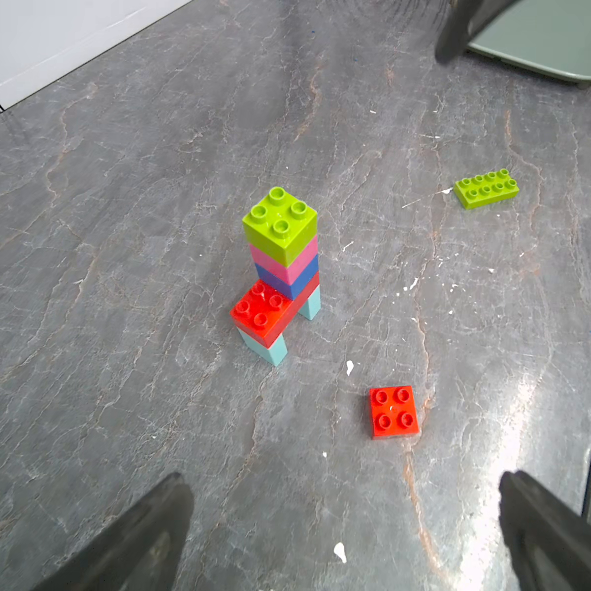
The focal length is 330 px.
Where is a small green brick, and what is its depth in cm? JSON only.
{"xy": [280, 222], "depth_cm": 18.6}
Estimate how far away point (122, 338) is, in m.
0.277
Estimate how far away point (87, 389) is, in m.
0.257
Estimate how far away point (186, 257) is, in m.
0.316
